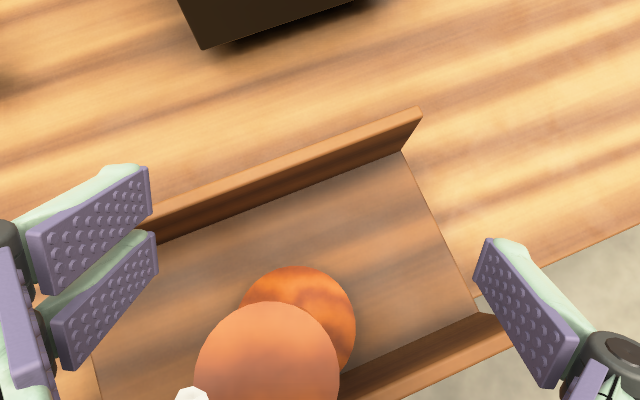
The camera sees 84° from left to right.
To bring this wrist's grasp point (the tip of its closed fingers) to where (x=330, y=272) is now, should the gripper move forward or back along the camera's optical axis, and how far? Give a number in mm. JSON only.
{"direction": "forward", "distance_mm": 84}

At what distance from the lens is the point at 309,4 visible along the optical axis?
0.826ft

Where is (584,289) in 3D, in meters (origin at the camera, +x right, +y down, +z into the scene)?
(0.766, 0.259, 1.031)

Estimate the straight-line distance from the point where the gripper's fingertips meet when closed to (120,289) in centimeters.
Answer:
6.7

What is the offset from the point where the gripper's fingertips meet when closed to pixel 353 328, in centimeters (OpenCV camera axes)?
(2.0, 5.7, 6.8)

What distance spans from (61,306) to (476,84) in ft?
0.944

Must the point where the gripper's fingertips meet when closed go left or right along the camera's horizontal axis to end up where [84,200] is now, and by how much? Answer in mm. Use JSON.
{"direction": "left", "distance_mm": 62}

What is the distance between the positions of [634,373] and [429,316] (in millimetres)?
140

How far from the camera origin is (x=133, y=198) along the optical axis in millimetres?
115

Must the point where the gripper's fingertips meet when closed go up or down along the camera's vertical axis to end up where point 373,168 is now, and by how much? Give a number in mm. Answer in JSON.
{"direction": "up", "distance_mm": 35}

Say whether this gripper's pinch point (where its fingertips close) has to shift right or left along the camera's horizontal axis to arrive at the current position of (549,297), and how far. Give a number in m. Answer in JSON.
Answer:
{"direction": "right", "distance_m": 0.064}

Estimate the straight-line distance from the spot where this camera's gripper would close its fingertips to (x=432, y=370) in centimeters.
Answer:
8.4

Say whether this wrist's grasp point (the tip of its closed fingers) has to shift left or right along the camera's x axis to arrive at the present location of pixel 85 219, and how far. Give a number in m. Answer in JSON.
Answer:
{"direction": "left", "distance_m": 0.061}

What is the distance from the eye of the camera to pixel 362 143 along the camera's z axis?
0.188m

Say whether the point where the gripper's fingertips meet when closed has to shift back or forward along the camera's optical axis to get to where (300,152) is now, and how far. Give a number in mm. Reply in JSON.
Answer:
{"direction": "forward", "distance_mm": 49}

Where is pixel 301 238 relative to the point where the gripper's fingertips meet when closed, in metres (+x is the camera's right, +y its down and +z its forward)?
(-0.010, 0.009, 0.089)

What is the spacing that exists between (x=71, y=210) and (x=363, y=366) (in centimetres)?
16.7

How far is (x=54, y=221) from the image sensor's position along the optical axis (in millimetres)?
85

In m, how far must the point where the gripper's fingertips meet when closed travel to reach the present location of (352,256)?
0.092

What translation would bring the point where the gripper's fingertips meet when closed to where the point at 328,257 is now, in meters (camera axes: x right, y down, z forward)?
(0.007, 0.021, 0.086)
